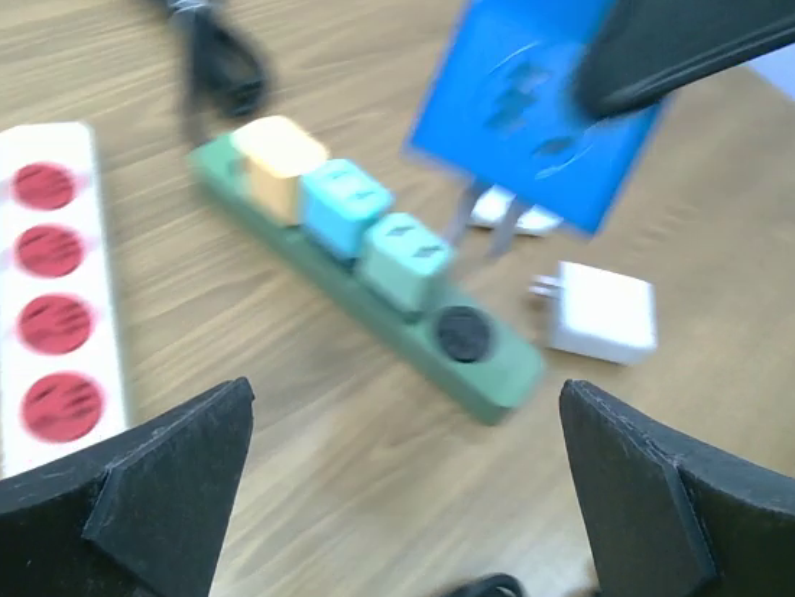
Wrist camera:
**Question:** Suppose the plug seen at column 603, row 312 gets nudged to the right in the picture; would it end up more centred?
**Answer:** No

**Question:** If a person described the blue cube socket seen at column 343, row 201 as being to the left of the plug here, did they get it right?
**Answer:** Yes

**Question:** In the picture, if the green power strip slid a little to the right, would the sideways gap between the green power strip and the blue cube socket widen?
**Answer:** Yes

**Question:** Suppose the image is mirrored top-to-bottom; is the blue cube socket then positioned higher in it than the plug?
**Answer:** No

